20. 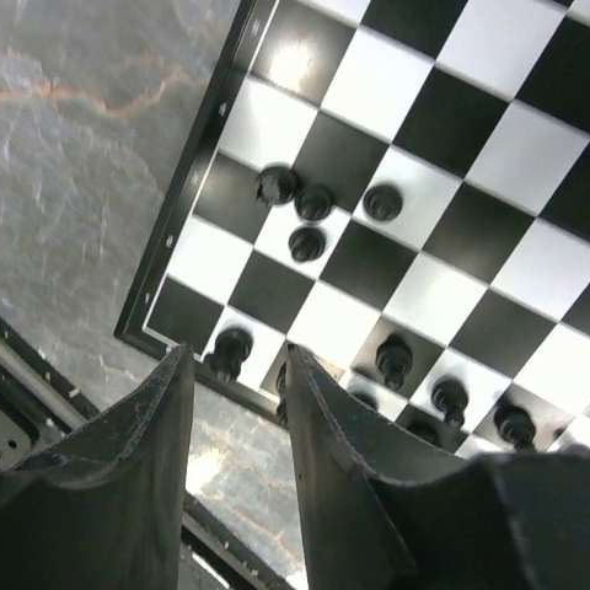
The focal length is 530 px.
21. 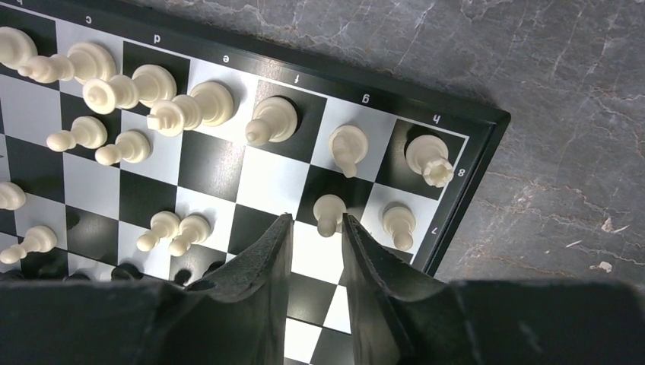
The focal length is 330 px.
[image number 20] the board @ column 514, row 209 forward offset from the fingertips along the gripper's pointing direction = 7 centimeters
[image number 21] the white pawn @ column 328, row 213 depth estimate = 15 centimeters
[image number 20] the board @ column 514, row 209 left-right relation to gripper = right
